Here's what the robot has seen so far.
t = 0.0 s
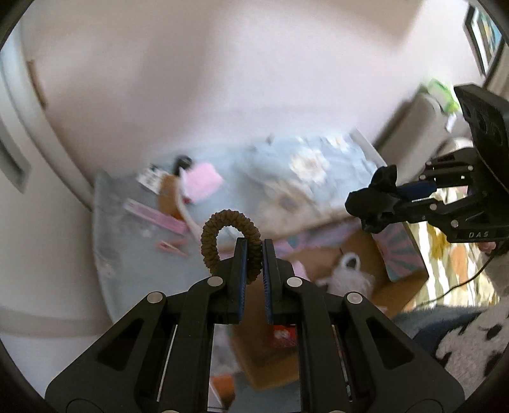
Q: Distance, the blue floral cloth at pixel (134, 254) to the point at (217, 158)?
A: 25.7 cm
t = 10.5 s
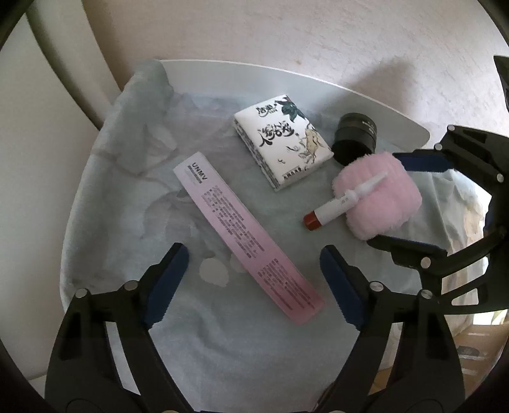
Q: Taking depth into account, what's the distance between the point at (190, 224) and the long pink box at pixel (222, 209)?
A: 2.5 cm
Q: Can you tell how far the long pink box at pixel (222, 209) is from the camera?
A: 13.1 cm
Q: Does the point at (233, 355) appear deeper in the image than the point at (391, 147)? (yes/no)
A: No
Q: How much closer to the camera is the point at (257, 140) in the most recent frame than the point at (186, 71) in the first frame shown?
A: 8.4 cm
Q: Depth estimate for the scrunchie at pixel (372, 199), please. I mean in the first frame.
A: 11.3 cm
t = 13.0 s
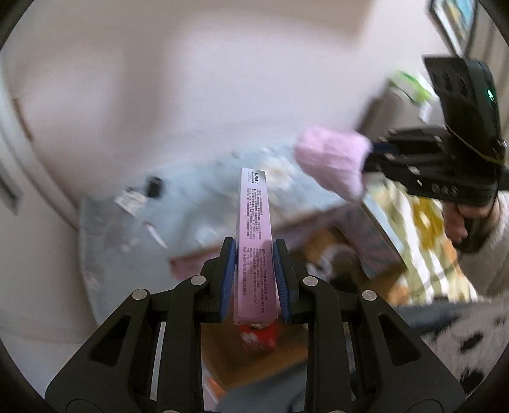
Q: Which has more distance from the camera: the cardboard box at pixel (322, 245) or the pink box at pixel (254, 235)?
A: The cardboard box
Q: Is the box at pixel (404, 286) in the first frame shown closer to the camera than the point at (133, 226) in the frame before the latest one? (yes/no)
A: No
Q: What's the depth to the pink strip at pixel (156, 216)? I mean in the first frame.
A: 32.3 cm
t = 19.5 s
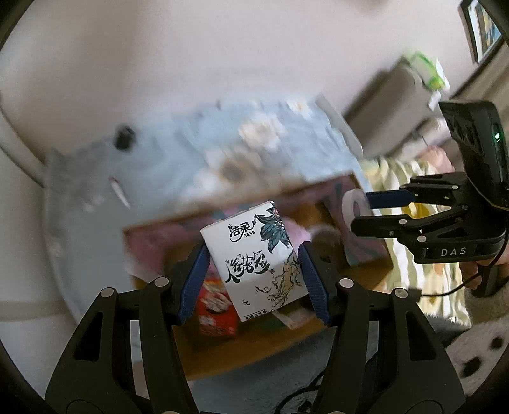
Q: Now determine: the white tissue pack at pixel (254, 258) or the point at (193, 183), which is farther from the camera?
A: The point at (193, 183)
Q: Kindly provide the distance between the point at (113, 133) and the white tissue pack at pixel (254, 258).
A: 36.8 cm
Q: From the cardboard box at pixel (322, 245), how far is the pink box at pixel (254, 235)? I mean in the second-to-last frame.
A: 28.1 cm
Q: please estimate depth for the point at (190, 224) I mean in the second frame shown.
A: 13.1 cm
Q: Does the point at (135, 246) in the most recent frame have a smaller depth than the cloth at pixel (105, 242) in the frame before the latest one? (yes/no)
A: Yes
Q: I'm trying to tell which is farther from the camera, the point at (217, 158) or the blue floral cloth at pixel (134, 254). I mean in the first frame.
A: The point at (217, 158)
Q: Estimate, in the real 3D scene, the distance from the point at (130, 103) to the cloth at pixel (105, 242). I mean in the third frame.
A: 28.2 cm
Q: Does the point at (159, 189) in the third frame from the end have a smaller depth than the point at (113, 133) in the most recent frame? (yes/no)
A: Yes
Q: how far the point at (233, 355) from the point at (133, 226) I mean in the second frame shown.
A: 11.7 cm
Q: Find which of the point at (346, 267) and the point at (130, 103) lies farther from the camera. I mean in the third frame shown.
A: The point at (346, 267)
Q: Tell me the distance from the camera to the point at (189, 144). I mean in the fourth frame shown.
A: 33.3 cm
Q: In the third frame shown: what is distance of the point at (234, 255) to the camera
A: 11.4 cm
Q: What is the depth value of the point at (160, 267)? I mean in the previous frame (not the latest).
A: 32.1 cm
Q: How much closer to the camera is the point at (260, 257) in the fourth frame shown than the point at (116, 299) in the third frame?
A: 15.5 cm
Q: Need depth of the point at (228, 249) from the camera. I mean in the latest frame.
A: 11.1 cm
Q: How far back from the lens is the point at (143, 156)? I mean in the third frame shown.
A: 37.0 cm
